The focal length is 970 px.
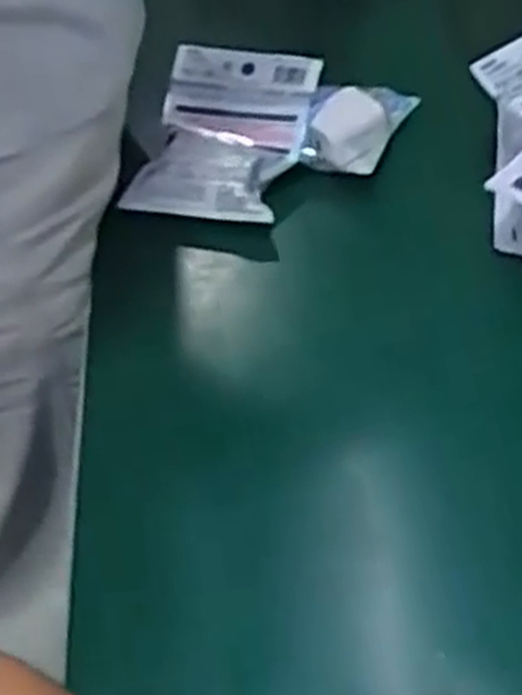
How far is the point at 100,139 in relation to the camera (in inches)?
21.68

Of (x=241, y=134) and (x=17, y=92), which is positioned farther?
(x=241, y=134)

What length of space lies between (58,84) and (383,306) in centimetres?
21.9

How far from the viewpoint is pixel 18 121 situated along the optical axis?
484 millimetres

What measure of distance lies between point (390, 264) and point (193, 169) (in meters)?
0.13

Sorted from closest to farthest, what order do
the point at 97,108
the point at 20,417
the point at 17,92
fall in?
the point at 17,92, the point at 97,108, the point at 20,417

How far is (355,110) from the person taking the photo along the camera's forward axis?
617 millimetres

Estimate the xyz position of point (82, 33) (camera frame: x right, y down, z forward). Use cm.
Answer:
(-8.8, -15.7, 50.8)

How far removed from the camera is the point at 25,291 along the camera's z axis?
0.54 metres

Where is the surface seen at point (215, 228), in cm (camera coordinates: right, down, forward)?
(-2.6, -7.0, 58.7)

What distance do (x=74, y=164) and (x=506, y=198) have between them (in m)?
0.24

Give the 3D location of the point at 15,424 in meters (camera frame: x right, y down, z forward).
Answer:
(-0.147, 0.047, 0.594)

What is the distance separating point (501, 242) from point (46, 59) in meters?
0.27

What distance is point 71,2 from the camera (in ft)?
1.61

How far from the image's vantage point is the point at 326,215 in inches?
23.61

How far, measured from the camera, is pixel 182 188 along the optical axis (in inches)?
23.37

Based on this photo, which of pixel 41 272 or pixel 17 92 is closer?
pixel 17 92

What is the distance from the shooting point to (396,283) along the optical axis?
58.5 centimetres

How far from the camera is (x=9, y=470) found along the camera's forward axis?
2.046ft

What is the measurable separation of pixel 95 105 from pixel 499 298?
252 millimetres

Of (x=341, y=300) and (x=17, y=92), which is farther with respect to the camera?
(x=341, y=300)

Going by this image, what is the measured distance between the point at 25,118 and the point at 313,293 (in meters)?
0.19

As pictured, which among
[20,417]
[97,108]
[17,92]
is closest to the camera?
[17,92]
